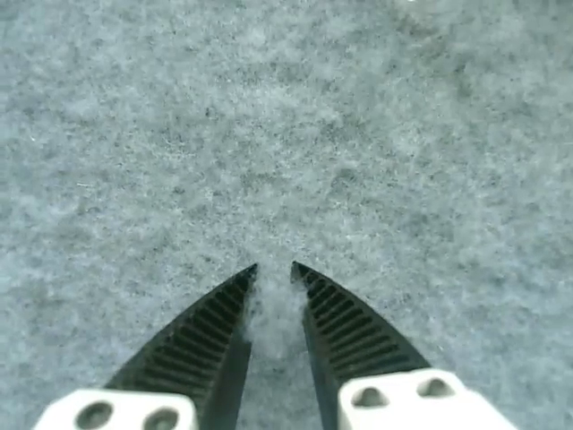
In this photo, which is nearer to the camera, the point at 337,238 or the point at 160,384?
the point at 160,384

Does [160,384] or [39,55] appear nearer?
[160,384]

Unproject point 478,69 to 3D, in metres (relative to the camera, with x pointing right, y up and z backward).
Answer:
(0.066, 0.050, -0.139)

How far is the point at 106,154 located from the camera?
0.140m

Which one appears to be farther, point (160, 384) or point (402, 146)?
point (402, 146)

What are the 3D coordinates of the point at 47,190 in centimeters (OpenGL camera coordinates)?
(-8.2, 0.8, -13.9)

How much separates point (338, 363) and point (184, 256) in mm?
68

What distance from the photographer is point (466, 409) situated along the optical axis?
0.071 metres

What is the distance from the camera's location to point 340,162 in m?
0.137

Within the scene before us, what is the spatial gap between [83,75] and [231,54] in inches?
2.06

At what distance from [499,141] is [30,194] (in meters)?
0.160

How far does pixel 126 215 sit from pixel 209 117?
44 millimetres

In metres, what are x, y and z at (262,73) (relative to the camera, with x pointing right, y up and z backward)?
(-0.008, 0.049, -0.141)

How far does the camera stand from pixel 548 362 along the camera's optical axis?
130mm

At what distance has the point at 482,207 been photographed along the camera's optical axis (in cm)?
13.5

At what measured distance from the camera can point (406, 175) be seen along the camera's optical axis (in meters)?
0.136

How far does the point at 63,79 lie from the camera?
0.142 meters

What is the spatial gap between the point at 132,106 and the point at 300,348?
10.0 cm

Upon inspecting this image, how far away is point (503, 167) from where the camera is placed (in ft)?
0.445

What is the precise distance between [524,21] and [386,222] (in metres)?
0.085

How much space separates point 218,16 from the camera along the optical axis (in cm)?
14.3
